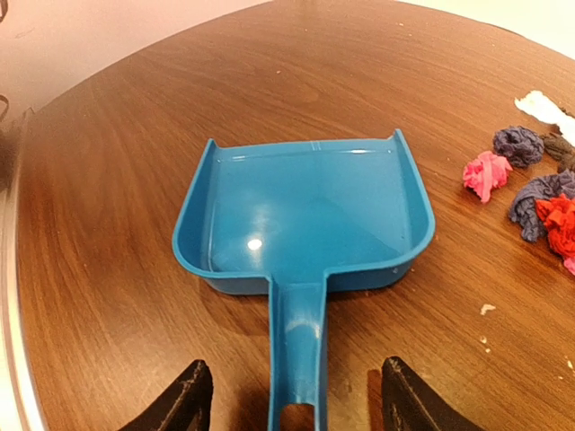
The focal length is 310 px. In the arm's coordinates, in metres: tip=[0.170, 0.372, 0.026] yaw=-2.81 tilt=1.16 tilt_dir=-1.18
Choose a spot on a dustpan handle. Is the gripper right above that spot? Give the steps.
Dustpan handle: at (296, 346)
Spot straight below the gripper: (301, 382)
Error right in the picture ~ -0.001 m
Error up in the picture ~ 0.014 m
Picture right, in the arm's axes = (cos(yaw), sin(yaw)) = (cos(-2.81), sin(-2.81)) = (-0.946, -0.326)
Picture up, in the arm's axes = (-sin(yaw), cos(yaw)) = (0.326, -0.946)
Move = error right * picture right + error up * picture up = -0.001 * (-0.946, -0.326) + 0.014 * (0.326, -0.946) = (0.006, -0.013) m
Target = tip + move = (0.170, 0.372) + (0.006, -0.013) = (0.176, 0.359) m
Length of the move = sqrt(0.006**2 + (-0.013)**2) = 0.014 m
Lined up (within 0.02 m)? 0.014 < 0.02, so yes
